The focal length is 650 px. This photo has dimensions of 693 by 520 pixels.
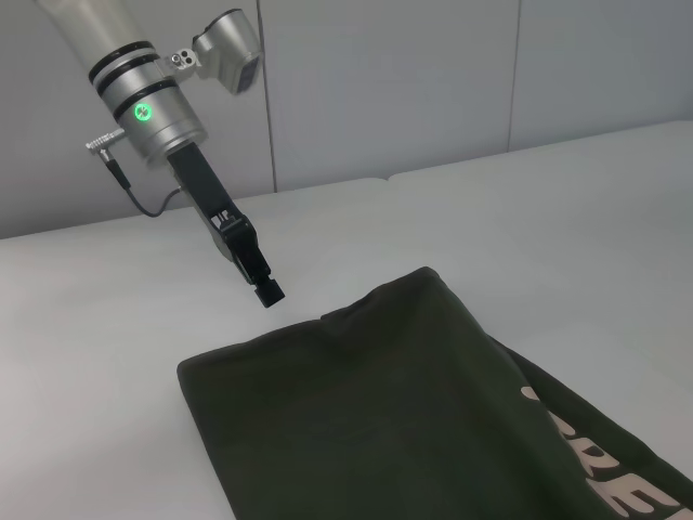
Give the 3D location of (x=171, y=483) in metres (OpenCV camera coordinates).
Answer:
(-0.119, 0.146, 0.436)

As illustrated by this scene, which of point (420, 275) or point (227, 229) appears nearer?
point (227, 229)

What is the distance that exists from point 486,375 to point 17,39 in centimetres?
63.3

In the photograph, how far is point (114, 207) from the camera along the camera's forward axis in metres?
0.870

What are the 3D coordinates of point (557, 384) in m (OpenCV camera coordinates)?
(0.159, 0.095, 0.514)

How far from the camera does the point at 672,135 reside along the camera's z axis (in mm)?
1083

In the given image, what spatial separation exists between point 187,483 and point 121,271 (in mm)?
344

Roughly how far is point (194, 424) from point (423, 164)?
2.061 ft

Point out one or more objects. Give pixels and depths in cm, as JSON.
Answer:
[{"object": "shirt", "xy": [368, 412], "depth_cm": 49.1}, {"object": "grey panelled wall", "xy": [433, 88], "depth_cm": 95.6}]

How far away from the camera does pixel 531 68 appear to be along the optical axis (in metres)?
1.001

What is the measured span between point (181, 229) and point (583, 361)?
503 millimetres

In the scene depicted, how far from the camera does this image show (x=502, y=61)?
97.8 centimetres

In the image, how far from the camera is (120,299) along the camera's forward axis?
0.662 metres

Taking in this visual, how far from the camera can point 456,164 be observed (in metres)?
1.008

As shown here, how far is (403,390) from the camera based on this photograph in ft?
1.681

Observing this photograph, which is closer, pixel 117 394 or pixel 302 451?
pixel 302 451

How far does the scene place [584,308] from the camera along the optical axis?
61.5 cm

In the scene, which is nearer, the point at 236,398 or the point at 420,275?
the point at 236,398
